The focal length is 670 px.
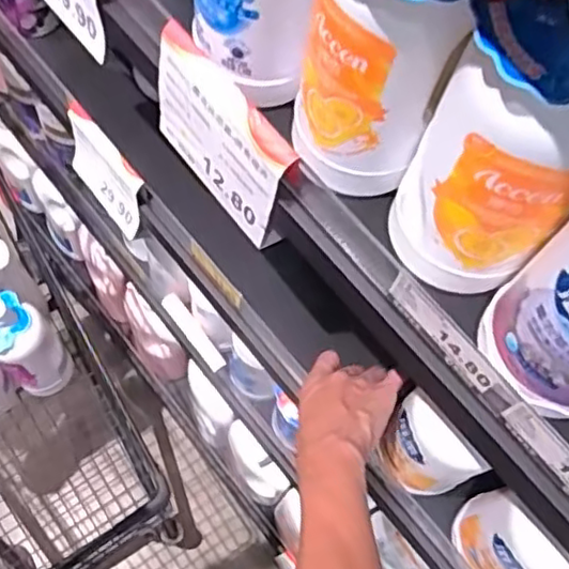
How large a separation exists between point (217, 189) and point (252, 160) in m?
0.087

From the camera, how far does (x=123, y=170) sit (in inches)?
31.81

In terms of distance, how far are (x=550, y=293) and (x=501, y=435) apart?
0.126 metres

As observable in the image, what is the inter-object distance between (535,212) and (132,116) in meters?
0.650

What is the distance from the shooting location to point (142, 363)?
1441mm

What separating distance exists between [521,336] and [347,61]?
0.183 m

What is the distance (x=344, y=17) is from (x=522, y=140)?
11.7cm

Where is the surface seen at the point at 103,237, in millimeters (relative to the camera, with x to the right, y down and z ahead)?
(-322, -80, 1188)

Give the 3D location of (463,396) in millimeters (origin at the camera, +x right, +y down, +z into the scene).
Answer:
(119, 76, 459)

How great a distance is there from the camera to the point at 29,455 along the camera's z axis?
154.3 cm

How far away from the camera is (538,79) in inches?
12.41

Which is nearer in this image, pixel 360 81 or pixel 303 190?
pixel 360 81

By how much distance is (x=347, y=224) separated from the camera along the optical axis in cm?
47.7

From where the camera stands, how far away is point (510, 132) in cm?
34.3

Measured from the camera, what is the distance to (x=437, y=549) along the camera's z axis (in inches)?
27.37

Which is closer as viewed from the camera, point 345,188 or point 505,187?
point 505,187

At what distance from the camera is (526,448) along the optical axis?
43.8 cm

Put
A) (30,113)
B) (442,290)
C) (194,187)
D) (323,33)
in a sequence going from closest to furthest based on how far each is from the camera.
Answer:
(323,33) → (442,290) → (194,187) → (30,113)

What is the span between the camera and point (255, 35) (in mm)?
468

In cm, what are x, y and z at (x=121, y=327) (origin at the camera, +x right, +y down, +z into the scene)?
(-36.1, 9.7, 146.1)

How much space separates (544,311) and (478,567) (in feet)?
1.256

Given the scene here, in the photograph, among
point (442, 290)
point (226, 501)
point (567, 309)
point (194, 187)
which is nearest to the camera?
point (567, 309)

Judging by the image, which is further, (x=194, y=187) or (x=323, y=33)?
(x=194, y=187)
